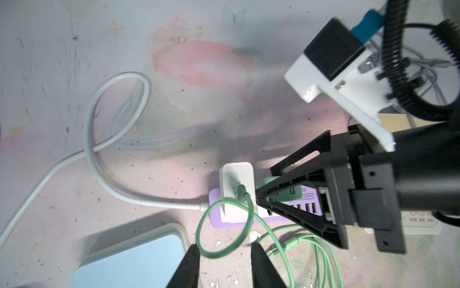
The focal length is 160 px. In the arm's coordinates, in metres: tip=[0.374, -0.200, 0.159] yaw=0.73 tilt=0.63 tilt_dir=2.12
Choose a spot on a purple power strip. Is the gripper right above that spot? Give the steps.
Purple power strip: at (215, 222)
Going straight down, the gripper lands at: (213, 209)
Error right in the image ≈ 0.003 m
Error up in the image ≈ -0.015 m
Image right, in the arm's axes = (cos(yaw), sin(yaw)) = (cos(0.73), sin(0.73)) = (0.745, 0.667)
Image up, in the arm's axes = (-sin(yaw), cos(yaw)) = (-0.667, 0.745)
Move = error right * image right + error up * image up = 0.003 * (0.745, 0.667) + (-0.015) * (-0.667, 0.745) = (0.012, -0.009) m
New position = tip + move = (0.374, -0.200) + (0.012, -0.009) = (0.386, -0.209) m
Length of the move = sqrt(0.012^2 + (-0.009)^2) = 0.015 m
Lined up (within 0.02 m)? 0.015 < 0.02, so yes
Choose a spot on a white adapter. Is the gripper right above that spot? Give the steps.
White adapter: at (238, 179)
Going straight down, the gripper lands at: (213, 209)
Error right in the image ≈ 0.023 m
Error up in the image ≈ 0.037 m
Image right, in the arm's axes = (cos(yaw), sin(yaw)) = (cos(0.73), sin(0.73)) = (0.745, 0.667)
Image up, in the arm's axes = (-sin(yaw), cos(yaw)) = (-0.667, 0.745)
Move = error right * image right + error up * image up = 0.023 * (0.745, 0.667) + 0.037 * (-0.667, 0.745) = (-0.008, 0.043) m
New position = tip + move = (0.374, -0.200) + (-0.008, 0.043) = (0.366, -0.157) m
Length of the move = sqrt((-0.008)^2 + 0.043^2) = 0.044 m
Lined up (within 0.02 m)? 0.044 >= 0.02, so no
